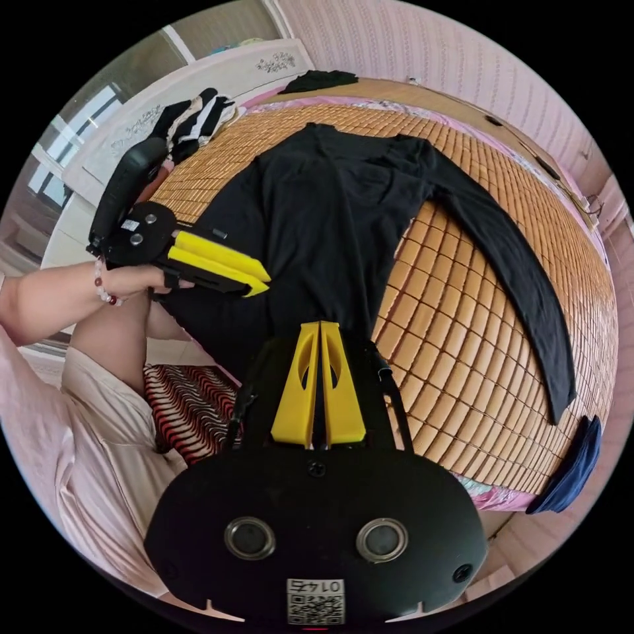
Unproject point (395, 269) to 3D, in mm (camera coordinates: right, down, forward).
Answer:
(95, -65, 209)

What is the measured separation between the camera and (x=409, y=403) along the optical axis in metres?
0.173

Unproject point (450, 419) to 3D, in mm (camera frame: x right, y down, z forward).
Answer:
(149, 107, 159)

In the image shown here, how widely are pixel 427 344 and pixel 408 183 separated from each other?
0.248 meters

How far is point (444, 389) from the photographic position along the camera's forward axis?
16.9 cm

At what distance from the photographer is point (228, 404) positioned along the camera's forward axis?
368 mm

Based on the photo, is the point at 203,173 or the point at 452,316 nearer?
the point at 452,316

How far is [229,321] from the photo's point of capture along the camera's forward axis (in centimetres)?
23.2

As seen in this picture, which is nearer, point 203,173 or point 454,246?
point 454,246

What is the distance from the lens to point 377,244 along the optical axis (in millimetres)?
213

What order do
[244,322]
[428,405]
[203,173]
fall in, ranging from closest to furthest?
[428,405] < [244,322] < [203,173]

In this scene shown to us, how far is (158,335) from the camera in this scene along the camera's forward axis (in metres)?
0.459

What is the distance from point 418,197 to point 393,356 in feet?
0.769

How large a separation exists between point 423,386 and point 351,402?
0.151 meters

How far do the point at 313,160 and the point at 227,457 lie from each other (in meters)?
0.399

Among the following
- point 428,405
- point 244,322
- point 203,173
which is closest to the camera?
point 428,405

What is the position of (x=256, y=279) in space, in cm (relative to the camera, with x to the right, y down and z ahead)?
(-7.3, -5.1, 21.0)

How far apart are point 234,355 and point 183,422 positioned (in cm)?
18.5

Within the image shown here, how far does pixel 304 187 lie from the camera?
0.248 meters

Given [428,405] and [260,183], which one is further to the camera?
[260,183]

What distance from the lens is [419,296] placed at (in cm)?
19.6

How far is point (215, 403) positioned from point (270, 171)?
1.565ft

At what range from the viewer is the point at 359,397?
0.070 m
